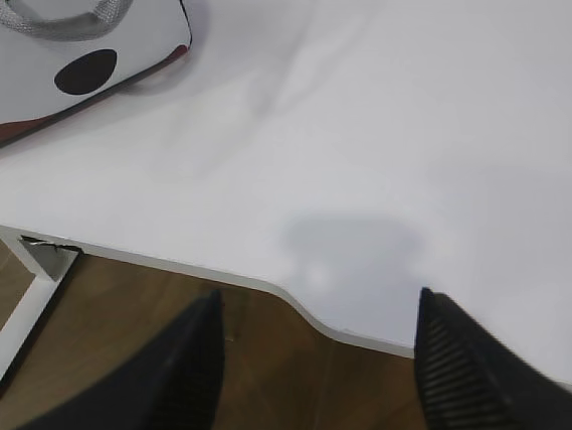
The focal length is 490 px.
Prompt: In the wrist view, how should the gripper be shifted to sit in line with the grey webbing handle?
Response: Slide 13.6 cm to the left and 5.7 cm up.

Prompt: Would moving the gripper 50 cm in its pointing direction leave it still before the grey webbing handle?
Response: no

